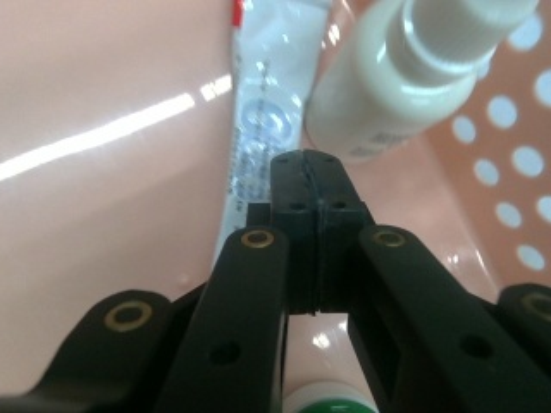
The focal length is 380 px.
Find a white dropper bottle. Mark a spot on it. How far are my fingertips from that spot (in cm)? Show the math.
Where the fingertips would meet: at (299, 190), depth ≈ 10.8 cm
White dropper bottle: at (396, 81), depth ≈ 7.8 cm
Forward = object depth - fingertip depth = 7.8 - 10.8 = -3.0 cm
Right of the fingertips ≈ 1.9 cm
Down from the fingertips ≈ -2.1 cm
Distance = √(forward² + right² + down²) = √((-3.0)² + 1.9² + (-2.1)²) = 4.1 cm
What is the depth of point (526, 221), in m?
0.112
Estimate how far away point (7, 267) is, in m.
0.113
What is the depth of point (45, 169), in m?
0.116
